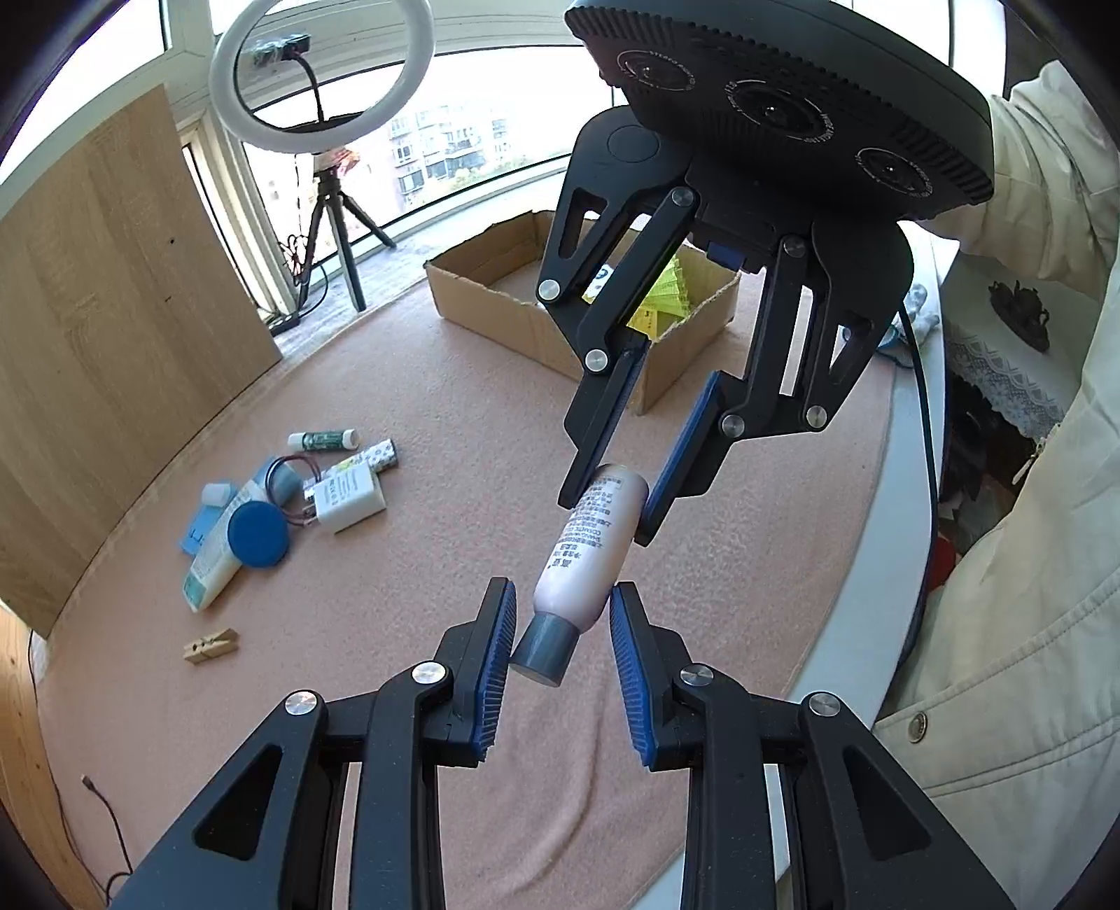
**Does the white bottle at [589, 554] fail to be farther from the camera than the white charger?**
Yes.

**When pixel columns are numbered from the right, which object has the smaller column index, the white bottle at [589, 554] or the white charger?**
The white bottle.

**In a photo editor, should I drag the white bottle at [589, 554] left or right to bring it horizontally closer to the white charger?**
Left.

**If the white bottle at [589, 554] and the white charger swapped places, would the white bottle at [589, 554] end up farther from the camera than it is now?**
Yes.

